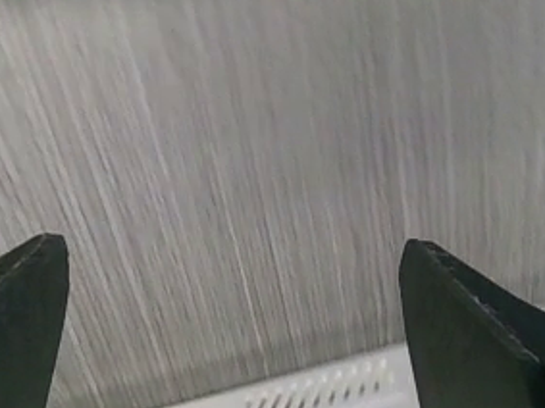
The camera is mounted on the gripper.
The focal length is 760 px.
Tell me the distance between the camera and the spot at (x=260, y=368). (Unit: cm) Leave out the unit.
31.8
what depth is the spot at (x=104, y=324) at
(Unit: cm) Leave out the unit.
28.6
Depth-wise, which is further back, the spot at (x=540, y=362) or the spot at (x=20, y=141)?
spot at (x=20, y=141)
